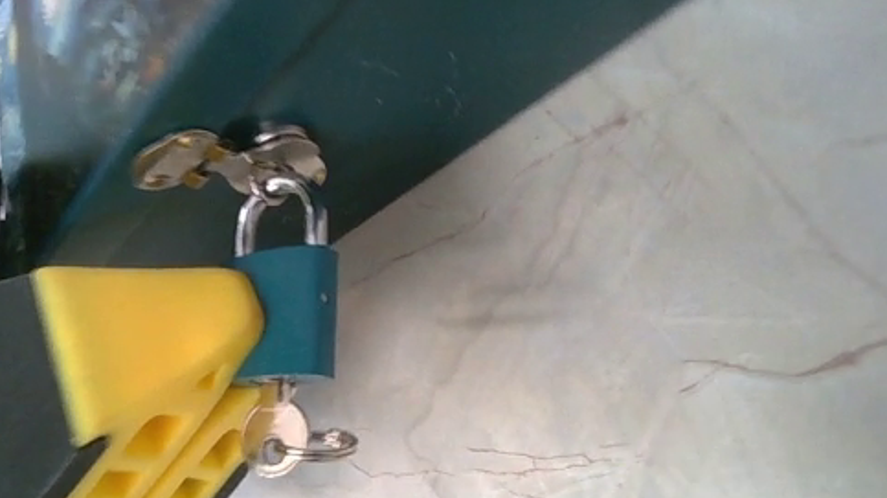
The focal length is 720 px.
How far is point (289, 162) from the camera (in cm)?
14.1
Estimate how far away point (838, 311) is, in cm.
10.3
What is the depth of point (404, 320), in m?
0.177
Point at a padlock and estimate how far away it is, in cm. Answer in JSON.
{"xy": [296, 278], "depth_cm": 13.3}
